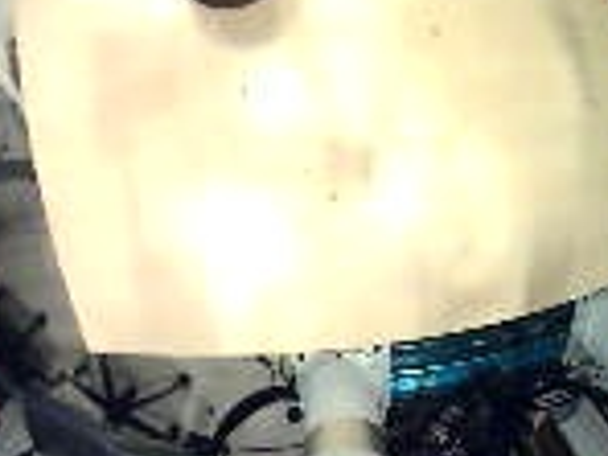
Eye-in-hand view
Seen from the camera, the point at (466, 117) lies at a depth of 12in.
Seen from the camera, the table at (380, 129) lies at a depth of 12in.
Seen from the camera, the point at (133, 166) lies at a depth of 13in.
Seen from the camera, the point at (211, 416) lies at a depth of 53in.
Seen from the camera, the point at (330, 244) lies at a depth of 14in.
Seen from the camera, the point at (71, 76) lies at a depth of 12in.
